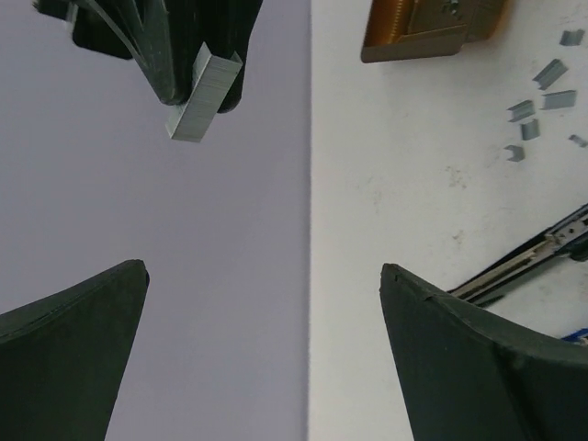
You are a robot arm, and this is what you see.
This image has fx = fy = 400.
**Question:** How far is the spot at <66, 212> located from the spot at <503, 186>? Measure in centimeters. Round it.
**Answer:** Looks like 58 centimeters.

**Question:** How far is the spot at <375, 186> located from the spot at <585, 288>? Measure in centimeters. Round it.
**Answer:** Looks like 31 centimeters.

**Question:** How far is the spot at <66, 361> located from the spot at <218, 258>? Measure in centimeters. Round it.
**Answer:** Looks like 60 centimeters.

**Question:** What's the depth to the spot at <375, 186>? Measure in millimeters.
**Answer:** Around 588 millimeters.

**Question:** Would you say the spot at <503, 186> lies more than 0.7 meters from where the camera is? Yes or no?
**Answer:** no

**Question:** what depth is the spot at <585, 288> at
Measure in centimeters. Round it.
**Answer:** Looks like 32 centimeters.

